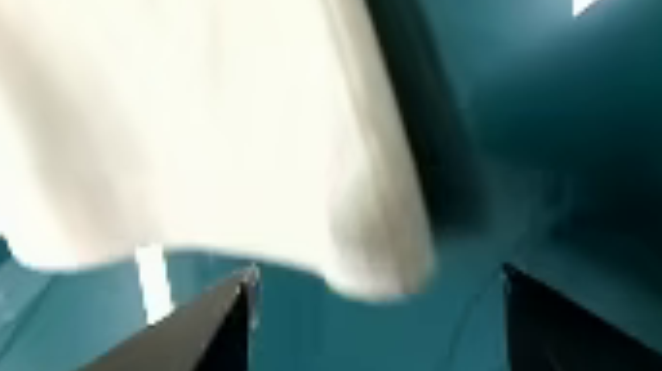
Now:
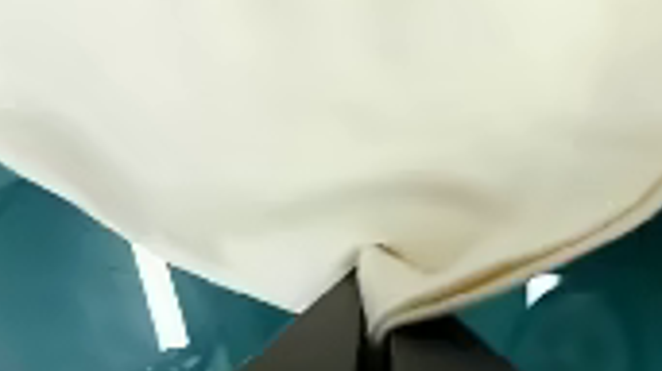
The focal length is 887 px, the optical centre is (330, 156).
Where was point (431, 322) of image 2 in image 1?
on the gripper
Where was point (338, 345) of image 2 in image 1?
on the gripper
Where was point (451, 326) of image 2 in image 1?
on the gripper
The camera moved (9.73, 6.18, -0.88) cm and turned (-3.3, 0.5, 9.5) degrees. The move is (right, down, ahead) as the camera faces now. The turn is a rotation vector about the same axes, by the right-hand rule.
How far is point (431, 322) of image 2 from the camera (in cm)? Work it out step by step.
Match in image 1: it moves with the camera, so can't triangulate
Depth by eye ≈ 13.8 cm
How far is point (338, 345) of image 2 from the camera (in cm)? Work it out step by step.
Match in image 1: it moves with the camera, so can't triangulate
Depth by eye ≈ 12.8 cm
